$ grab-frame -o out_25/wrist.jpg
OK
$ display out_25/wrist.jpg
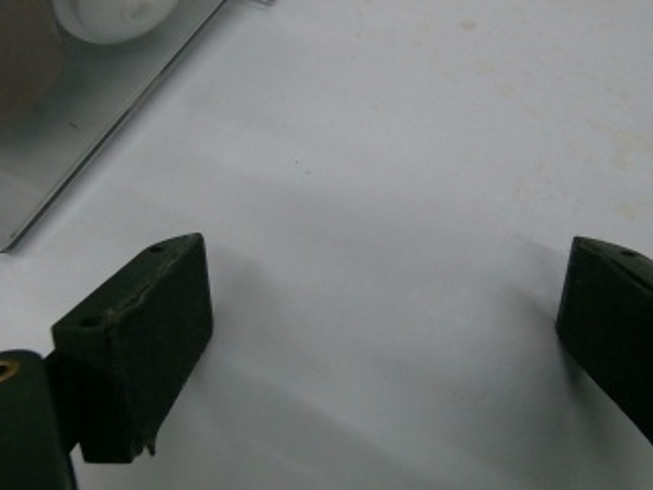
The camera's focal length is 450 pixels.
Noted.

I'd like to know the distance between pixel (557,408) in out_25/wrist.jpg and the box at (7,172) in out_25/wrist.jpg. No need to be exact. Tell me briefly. 18 centimetres
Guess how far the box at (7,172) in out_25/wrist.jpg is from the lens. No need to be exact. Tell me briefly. About 14 centimetres.
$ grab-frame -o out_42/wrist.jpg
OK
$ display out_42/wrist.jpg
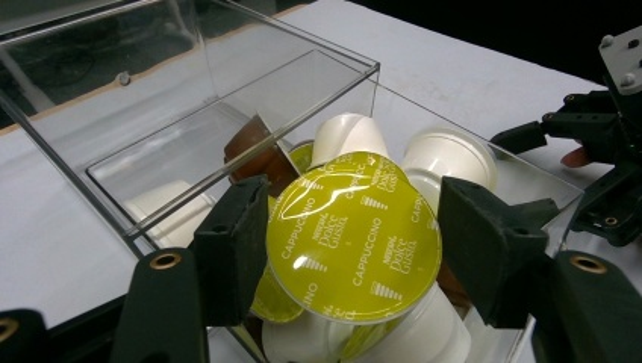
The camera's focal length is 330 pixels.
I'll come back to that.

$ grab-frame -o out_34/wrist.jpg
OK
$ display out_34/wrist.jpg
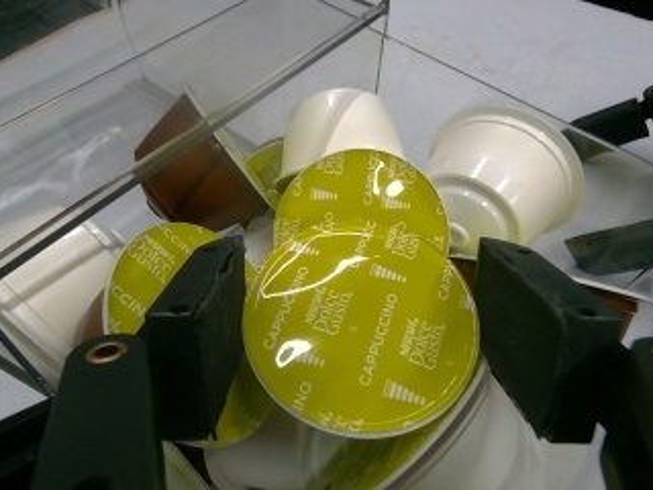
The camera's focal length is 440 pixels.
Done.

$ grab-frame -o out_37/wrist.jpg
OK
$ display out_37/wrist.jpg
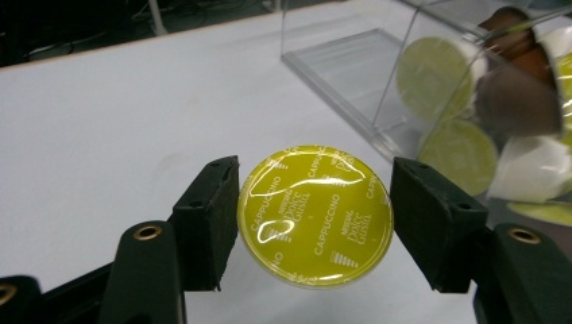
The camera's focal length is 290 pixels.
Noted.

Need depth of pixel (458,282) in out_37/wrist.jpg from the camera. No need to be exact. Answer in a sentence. Pixel (458,282) in out_37/wrist.jpg sits about 7 centimetres away.
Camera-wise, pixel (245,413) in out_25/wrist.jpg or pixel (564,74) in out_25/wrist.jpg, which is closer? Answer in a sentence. The nearer one is pixel (245,413) in out_25/wrist.jpg.
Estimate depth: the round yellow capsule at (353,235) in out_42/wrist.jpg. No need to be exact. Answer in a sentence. The depth is 9 centimetres.
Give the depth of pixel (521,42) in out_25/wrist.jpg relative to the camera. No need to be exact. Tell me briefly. Maybe 18 centimetres.
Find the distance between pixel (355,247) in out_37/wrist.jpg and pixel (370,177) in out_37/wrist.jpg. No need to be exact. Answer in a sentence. It comes to 3 centimetres.
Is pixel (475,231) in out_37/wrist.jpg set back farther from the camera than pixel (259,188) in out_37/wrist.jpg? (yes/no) no
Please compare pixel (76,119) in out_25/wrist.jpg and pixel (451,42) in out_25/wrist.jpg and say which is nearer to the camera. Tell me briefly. Pixel (76,119) in out_25/wrist.jpg, it seems.
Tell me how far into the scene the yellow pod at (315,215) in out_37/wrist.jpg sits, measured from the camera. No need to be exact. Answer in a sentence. The camera is 10 centimetres from the yellow pod at (315,215) in out_37/wrist.jpg.
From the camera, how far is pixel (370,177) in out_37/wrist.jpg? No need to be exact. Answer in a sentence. I'd estimate 11 centimetres.
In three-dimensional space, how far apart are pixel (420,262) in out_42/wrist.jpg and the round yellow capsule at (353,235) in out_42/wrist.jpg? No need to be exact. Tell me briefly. Close to 2 centimetres.
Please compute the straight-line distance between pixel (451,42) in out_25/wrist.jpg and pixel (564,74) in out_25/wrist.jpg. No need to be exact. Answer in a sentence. My estimate is 5 centimetres.
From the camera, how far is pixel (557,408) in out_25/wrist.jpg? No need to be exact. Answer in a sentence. It's about 12 centimetres away.
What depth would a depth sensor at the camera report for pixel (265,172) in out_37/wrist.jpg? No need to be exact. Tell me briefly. Roughly 11 centimetres.
